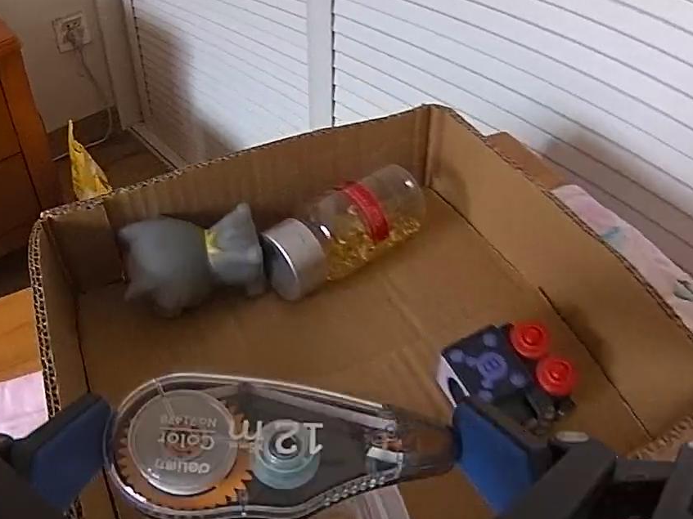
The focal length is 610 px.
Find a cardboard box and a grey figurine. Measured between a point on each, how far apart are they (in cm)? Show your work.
Cardboard box: at (501, 251), depth ≈ 34.3 cm
Grey figurine: at (174, 258), depth ≈ 30.4 cm
Gap in the image plane ≈ 18.3 cm
Depth gap = 34.3 − 30.4 = 3.9 cm
Total distance = √(gap in the image plane² + depth gap²) = √(18.3² + 3.9²) = 18.7 cm
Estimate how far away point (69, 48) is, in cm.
133.7
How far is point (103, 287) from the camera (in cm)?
34.4
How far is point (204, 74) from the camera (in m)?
1.147
